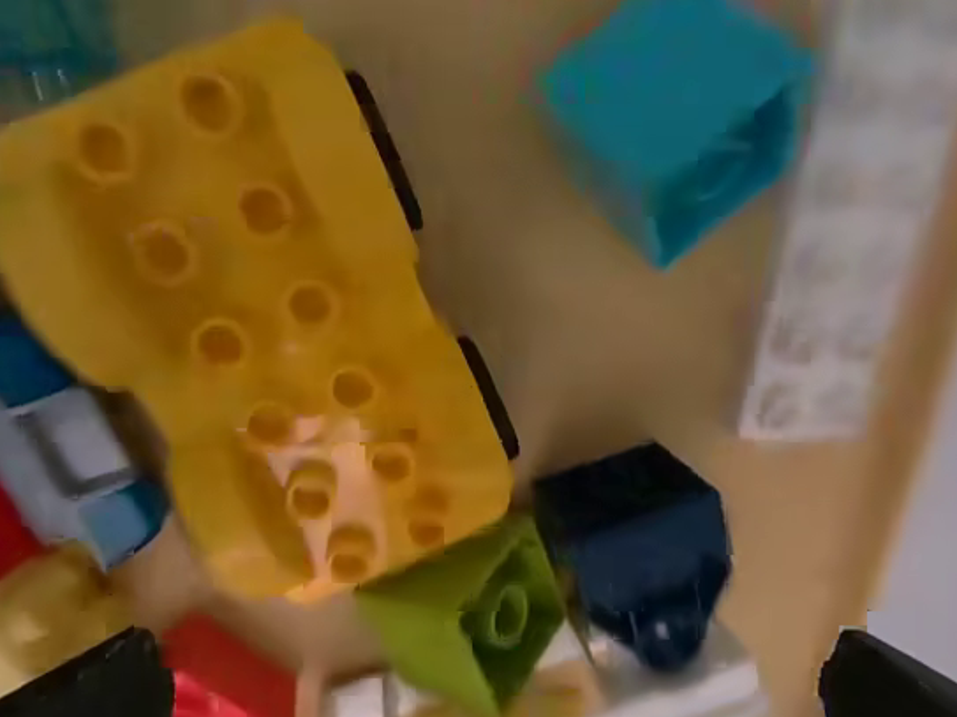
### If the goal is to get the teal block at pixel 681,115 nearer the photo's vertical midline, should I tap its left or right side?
Right

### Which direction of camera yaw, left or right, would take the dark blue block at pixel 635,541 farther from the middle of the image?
Left

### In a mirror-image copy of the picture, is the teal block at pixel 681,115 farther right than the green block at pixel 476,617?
No

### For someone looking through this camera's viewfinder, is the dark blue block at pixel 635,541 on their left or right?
Right

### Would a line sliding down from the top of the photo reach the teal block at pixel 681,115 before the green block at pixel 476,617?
Yes

